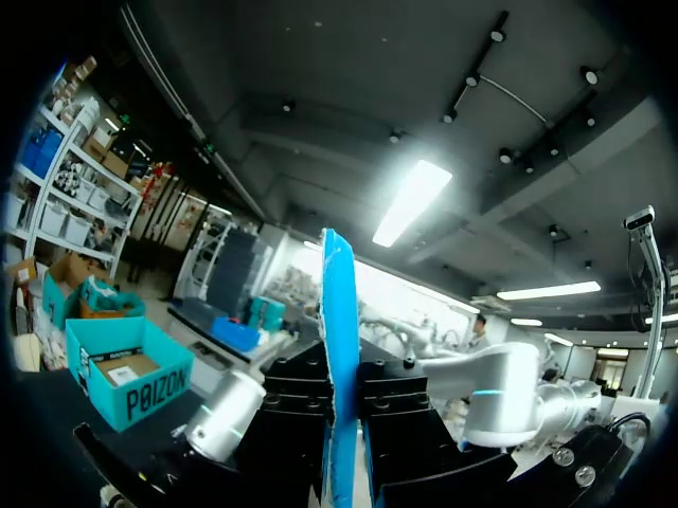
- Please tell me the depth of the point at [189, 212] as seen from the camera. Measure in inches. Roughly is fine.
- Maybe 143 inches.
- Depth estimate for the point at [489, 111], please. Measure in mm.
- Estimated at 1210 millimetres.
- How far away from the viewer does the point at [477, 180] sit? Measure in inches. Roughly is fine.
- Around 78 inches.
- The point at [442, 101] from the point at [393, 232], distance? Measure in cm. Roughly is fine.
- Around 193 centimetres.
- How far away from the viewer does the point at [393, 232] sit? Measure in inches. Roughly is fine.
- I'd estimate 121 inches.
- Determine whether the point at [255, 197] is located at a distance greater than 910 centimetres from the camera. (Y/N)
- N
